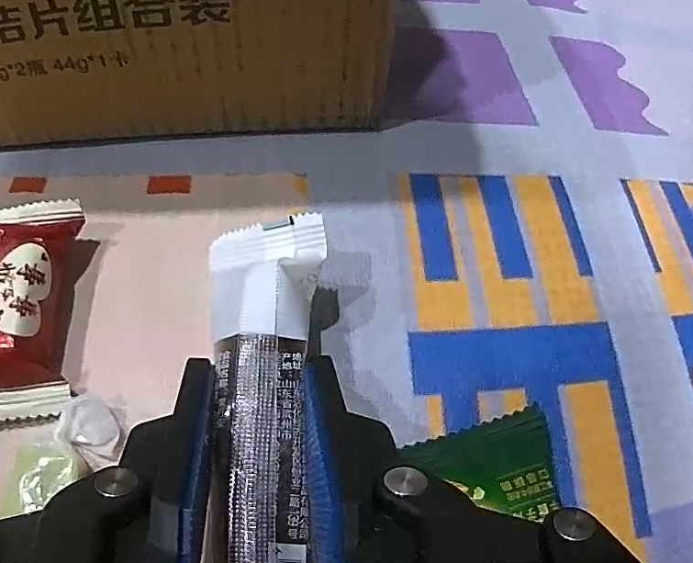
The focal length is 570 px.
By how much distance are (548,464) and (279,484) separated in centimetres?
6.6

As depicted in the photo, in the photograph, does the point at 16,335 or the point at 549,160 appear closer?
the point at 16,335

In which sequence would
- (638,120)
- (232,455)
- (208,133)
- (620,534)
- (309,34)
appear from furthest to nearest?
(638,120) > (208,133) > (309,34) > (620,534) > (232,455)

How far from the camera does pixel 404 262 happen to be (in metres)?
0.163

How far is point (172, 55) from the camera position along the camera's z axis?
14.9 centimetres

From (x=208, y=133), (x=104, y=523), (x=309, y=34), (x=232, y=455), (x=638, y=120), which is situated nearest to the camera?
(x=104, y=523)

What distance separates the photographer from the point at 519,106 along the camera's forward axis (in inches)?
8.05

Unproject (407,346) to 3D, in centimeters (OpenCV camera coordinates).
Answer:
(1.6, 1.7, 14.9)

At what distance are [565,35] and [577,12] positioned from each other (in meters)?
0.030

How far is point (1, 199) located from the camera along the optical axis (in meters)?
0.163

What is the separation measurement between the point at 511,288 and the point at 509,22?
0.479 feet

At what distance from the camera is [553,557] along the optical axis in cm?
6.5

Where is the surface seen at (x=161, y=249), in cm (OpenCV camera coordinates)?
(-5.4, -0.9, 15.9)

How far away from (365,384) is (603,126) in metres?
0.143

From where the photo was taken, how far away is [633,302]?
0.530ft

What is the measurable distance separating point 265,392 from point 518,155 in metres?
0.128

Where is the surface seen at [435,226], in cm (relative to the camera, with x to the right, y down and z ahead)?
(2.7, -1.6, 17.1)

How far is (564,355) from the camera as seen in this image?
0.150 meters

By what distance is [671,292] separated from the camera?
16.4cm

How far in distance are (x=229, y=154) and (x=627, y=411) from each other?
0.147 meters

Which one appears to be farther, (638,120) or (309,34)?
(638,120)

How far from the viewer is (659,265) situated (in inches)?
6.66
